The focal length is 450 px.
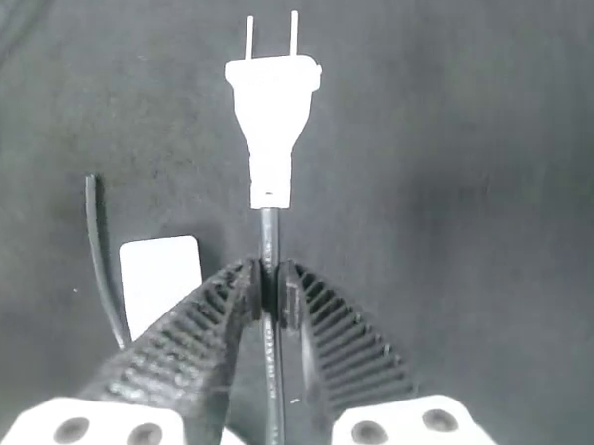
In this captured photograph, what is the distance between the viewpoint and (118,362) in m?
0.089

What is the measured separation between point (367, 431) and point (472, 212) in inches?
5.09

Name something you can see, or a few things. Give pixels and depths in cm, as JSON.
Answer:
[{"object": "white socket block", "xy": [159, 270], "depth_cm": 19.3}]

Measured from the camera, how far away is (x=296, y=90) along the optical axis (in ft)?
0.412

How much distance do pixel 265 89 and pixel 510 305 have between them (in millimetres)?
132

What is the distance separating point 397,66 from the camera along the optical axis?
187mm

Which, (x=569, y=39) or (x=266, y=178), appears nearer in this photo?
(x=266, y=178)

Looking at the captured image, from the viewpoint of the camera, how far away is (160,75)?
0.206 meters

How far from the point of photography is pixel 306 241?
19.8 cm

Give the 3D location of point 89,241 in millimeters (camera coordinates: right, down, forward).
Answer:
(-99, 9, 217)

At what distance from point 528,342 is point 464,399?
0.114 ft

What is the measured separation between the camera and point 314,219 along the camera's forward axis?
0.197 metres

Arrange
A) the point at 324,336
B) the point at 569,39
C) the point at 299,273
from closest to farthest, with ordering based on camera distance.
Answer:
1. the point at 324,336
2. the point at 299,273
3. the point at 569,39

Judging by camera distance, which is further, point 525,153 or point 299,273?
point 525,153

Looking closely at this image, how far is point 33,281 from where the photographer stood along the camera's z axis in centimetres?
22.4

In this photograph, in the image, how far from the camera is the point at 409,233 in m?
0.189

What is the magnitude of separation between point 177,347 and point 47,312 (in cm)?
16.4

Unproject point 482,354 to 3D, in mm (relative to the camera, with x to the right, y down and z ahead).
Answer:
(76, 54, 186)
